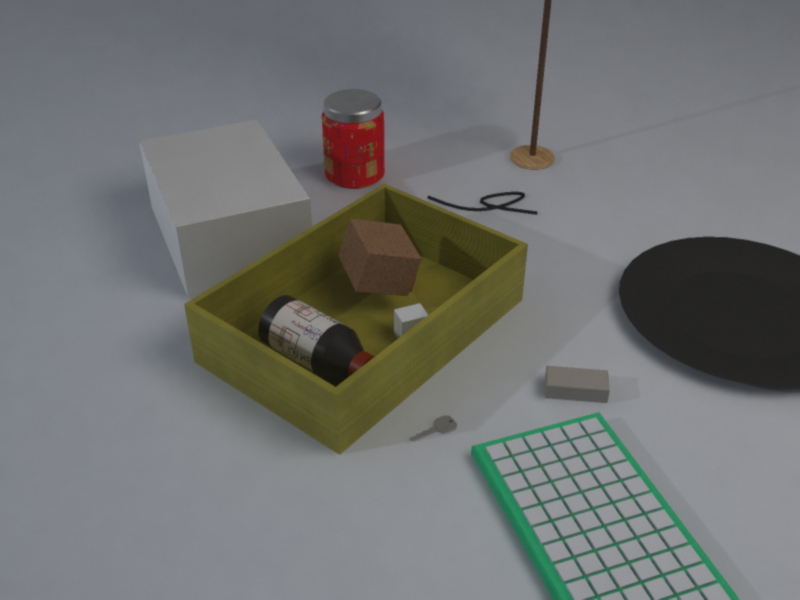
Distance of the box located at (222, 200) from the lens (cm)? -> 99.6cm
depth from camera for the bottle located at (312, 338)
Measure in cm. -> 87.6cm
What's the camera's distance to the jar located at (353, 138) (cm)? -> 115.2cm
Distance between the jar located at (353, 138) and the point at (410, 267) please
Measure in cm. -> 27.2cm
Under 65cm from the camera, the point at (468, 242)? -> No
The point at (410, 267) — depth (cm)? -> 95.1cm
